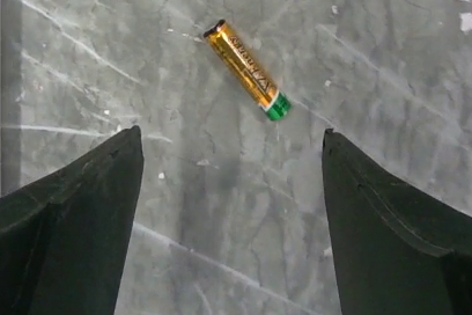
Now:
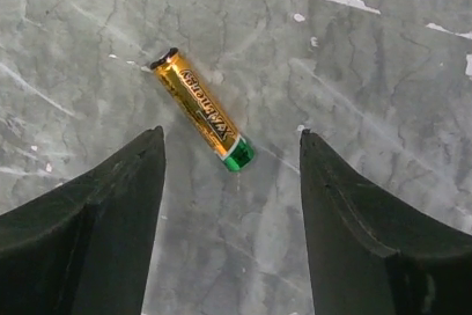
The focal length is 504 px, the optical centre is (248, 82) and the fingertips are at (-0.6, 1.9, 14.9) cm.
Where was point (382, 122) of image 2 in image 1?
[394, 74]
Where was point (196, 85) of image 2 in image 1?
[241, 48]
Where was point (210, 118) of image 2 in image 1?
[254, 75]
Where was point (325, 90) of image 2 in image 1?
[346, 50]
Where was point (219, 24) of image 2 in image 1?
out of view
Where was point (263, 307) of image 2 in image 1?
[303, 243]
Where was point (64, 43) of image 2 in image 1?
[130, 21]
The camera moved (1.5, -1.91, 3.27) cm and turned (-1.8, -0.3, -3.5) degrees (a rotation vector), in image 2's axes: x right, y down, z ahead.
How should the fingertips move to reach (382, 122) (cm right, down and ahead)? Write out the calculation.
Match in image 1: (394, 74)
Lens distortion: small
Corrected for the turn = (394, 74) rotated by (1.8, 0.3, 3.5) degrees = (398, 67)
Disparity in y = 67 - 122 = -55 px
Pixels from centre = 67 - 82 = -15 px
Depth = (focal length * move down - pixels from centre * move ahead) / disparity = (504 * (-1.91) - (-15) * 3.27) / (-55) = (-962.64 - (-49.05)) / (-55) = -913.59 / (-55) = 16.6 cm
Right of the camera = (x - centre x) * depth / focal length = (382 - 248) * 16.6 / 504 = 4.4 cm
Down from the camera = (y - centre y) * depth / focal length = (122 - 82) * 16.6 / 504 = 1.3 cm
From the fingertips = (right, down, depth) - fingertips = (4.4, 1.3, 16.6) - (-0.6, 1.9, 14.9) = (5.0, -0.6, 1.7) cm
Between the fingers? no
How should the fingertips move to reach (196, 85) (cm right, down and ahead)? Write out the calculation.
Match in image 1: (241, 48)
Lens distortion: small
Corrected for the turn = (241, 48) rotated by (1.8, 0.3, 3.5) degrees = (246, 32)
Disparity in y = 32 - 85 = -53 px
Pixels from centre = 32 - 82 = -50 px
Depth = (focal length * move down - pixels from centre * move ahead) / disparity = (504 * (-1.91) - (-50) * 3.27) / (-53) = (-962.64 - (-163.5)) / (-53) = -799.14 / (-53) = 15.1 cm
Right of the camera = (x - centre x) * depth / focal length = (196 - 248) * 15.1 / 504 = -1.6 cm
Down from the camera = (y - centre y) * depth / focal length = (85 - 82) * 15.1 / 504 = 0.1 cm
From the fingertips = (right, down, depth) - fingertips = (-1.6, 0.1, 15.1) - (-0.6, 1.9, 14.9) = (-1.0, -1.8, 0.2) cm
Between the fingers? maybe
